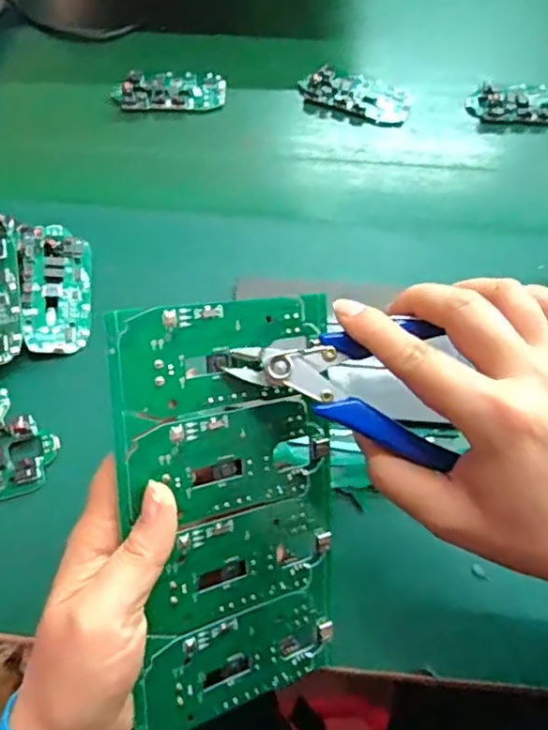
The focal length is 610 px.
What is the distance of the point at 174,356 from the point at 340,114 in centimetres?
35.9

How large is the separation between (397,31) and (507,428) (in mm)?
605

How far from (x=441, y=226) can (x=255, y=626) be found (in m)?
0.324

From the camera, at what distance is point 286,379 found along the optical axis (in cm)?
26.0

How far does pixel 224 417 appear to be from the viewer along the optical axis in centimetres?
26.5

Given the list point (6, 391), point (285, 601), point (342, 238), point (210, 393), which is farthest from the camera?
point (342, 238)

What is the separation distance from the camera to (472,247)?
456mm

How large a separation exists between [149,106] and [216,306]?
0.330m

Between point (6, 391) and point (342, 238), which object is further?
point (342, 238)

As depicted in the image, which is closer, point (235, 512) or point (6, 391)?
point (235, 512)

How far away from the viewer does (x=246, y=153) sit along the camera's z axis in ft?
1.688

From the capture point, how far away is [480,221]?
1.544 feet

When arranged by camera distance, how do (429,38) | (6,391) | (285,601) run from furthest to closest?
(429,38), (6,391), (285,601)

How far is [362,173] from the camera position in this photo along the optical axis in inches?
19.59

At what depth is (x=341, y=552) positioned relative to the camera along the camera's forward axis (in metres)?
0.364

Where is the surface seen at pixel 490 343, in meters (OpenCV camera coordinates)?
(0.084, -0.008, 0.242)

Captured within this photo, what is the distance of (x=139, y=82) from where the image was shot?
20.15 inches

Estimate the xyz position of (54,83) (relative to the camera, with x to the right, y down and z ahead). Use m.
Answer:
(-0.187, -0.239, 0.500)

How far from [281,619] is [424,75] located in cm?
60.8

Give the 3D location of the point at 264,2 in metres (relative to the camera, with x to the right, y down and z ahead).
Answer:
(-0.010, -0.350, 0.577)

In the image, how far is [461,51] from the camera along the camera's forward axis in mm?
671

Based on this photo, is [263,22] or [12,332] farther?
[263,22]

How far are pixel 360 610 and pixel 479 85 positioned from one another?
44.0cm
